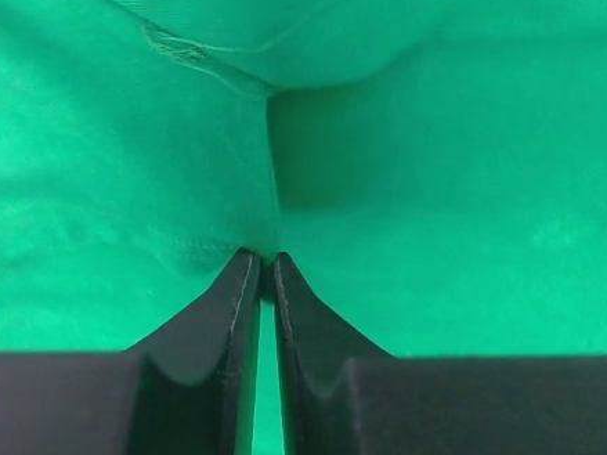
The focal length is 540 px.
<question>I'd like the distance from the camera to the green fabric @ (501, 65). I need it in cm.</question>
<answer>14.0 centimeters</answer>
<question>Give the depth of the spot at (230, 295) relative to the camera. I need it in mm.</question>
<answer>105 millimeters</answer>
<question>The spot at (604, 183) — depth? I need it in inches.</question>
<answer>6.0 inches</answer>
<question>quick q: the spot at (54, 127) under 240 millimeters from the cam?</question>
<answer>yes</answer>
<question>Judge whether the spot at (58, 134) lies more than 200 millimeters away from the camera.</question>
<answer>no</answer>
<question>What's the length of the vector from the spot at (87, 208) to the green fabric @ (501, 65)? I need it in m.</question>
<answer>0.140 meters</answer>
